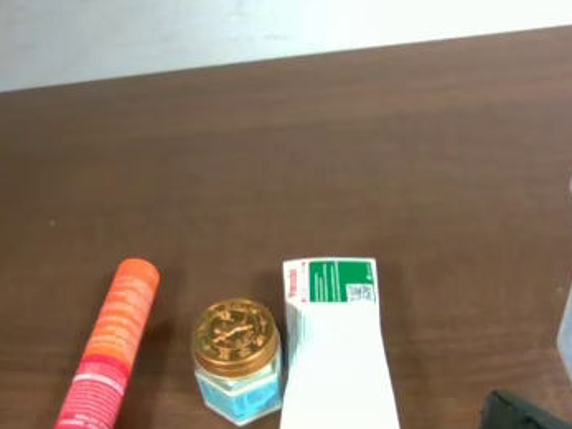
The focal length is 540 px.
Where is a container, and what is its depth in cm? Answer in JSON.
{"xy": [238, 355], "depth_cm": 23.6}
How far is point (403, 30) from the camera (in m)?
0.559
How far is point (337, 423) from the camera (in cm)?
22.8
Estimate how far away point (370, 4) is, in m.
0.548
